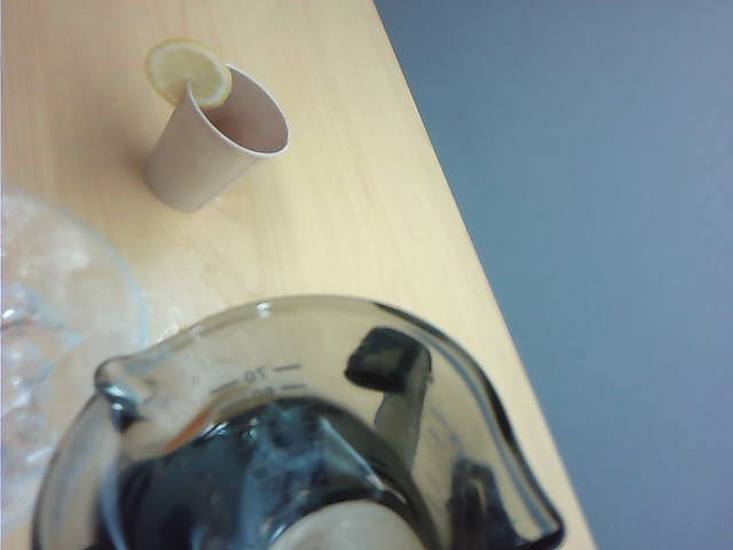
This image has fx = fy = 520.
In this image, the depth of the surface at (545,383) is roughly 25.1 inches.
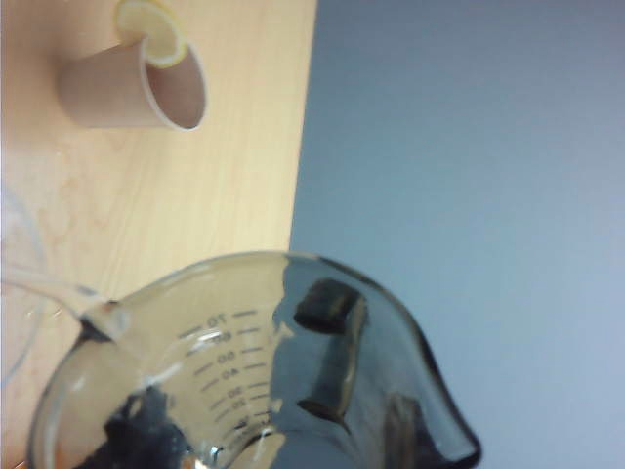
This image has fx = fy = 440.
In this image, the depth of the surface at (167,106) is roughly 14.5 inches.
